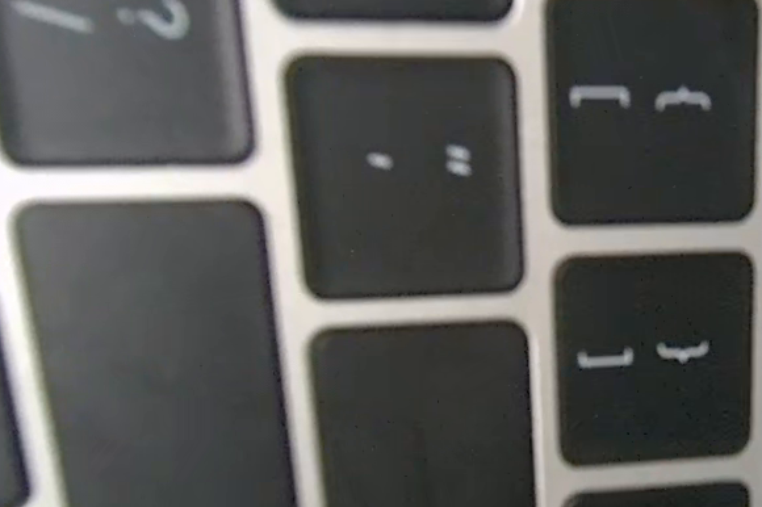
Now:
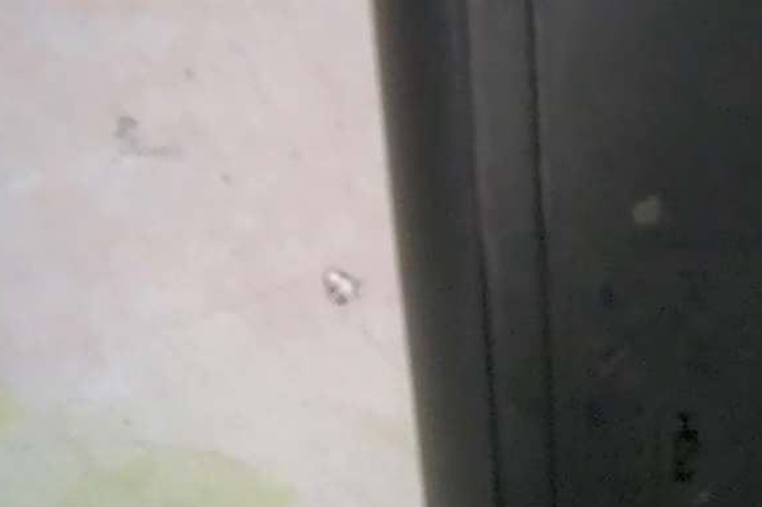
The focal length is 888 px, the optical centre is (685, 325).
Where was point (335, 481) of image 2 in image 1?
out of view
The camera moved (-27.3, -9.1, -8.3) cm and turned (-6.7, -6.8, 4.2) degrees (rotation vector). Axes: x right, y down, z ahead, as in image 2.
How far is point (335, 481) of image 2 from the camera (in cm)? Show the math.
Match in image 1: out of view, so can't triangulate
Depth by eye ≈ 10.7 cm
